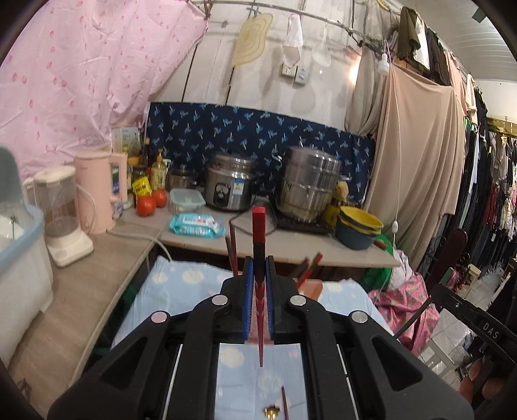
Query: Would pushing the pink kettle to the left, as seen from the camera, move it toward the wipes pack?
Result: no
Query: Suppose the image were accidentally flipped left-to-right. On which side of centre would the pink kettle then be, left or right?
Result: right
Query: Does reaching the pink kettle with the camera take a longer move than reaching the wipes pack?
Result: no
